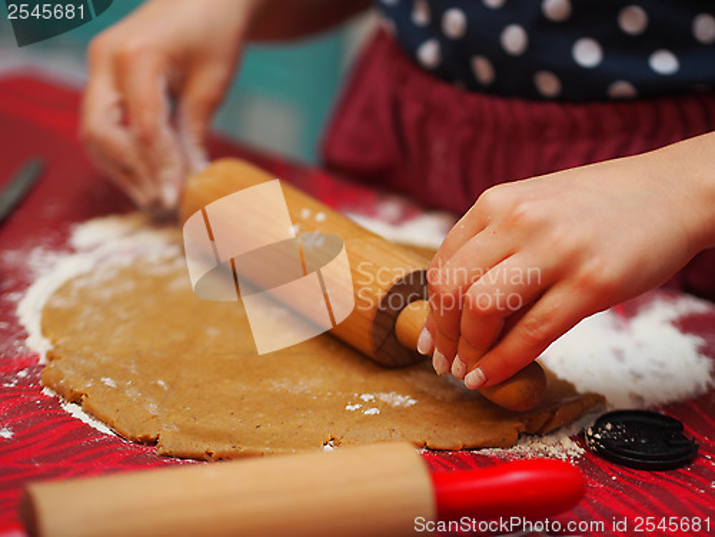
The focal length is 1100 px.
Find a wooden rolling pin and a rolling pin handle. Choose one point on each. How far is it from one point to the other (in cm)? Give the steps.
Wooden rolling pin: at (369, 277), depth ≈ 73.3 cm
Rolling pin handle: at (509, 490), depth ≈ 55.5 cm
Difference in the image plane ≈ 12.6 cm
Depth difference = 73.3 - 55.5 = 17.8 cm
Straight-line distance = √(difference in the image plane² + depth difference²) = √(12.6² + 17.8²) = 21.8 cm
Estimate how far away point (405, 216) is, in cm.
102.2
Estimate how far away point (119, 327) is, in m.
0.773
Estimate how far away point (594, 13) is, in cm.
84.3
